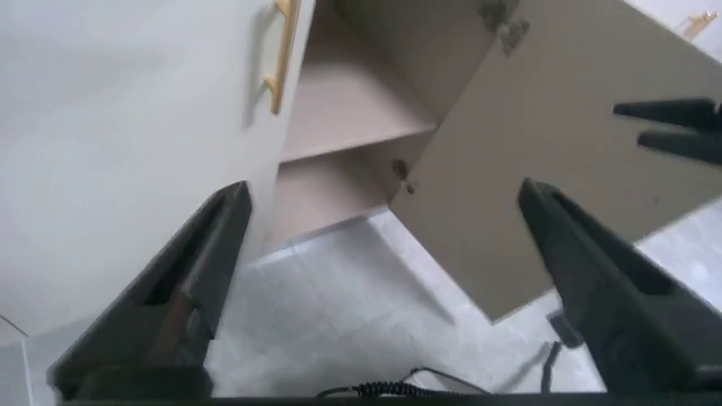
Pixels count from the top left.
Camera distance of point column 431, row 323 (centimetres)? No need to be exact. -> approximately 94 cm
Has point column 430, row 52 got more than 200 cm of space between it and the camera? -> no
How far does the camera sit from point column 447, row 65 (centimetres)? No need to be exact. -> approximately 70 cm
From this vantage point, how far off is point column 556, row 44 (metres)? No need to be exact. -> approximately 0.54 m
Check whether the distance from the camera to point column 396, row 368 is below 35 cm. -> no
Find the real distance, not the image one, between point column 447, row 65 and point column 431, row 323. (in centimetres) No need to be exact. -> approximately 62 cm
